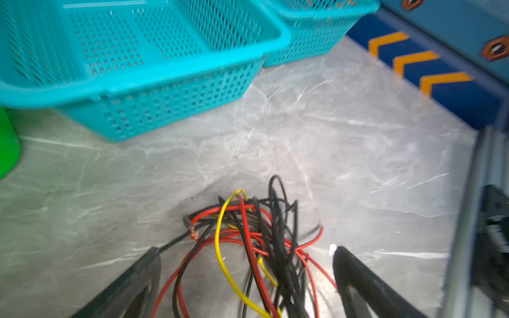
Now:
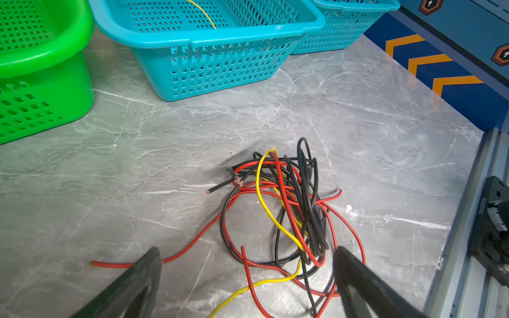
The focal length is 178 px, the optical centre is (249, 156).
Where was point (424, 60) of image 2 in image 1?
[410, 58]
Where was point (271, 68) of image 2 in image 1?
[238, 90]
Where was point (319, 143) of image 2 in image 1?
[297, 170]
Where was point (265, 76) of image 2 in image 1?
[233, 98]
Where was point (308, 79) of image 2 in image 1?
[285, 94]
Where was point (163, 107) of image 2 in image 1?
[110, 150]
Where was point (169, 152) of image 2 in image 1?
[115, 208]
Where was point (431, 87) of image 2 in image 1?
[419, 87]
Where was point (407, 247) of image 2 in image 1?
[401, 288]
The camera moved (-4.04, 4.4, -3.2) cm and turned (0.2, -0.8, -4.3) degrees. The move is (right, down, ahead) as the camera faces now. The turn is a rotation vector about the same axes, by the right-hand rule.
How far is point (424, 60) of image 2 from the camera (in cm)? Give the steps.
Match in image 1: (410, 58)
Lens distortion: small, but non-square pixels can throw off triangulation
Depth by eye ~ 49.0 cm
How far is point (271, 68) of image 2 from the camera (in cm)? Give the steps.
Match in image 1: (238, 90)
Lens distortion: small, but non-square pixels can throw off triangulation
Depth by eye ~ 28.3 cm
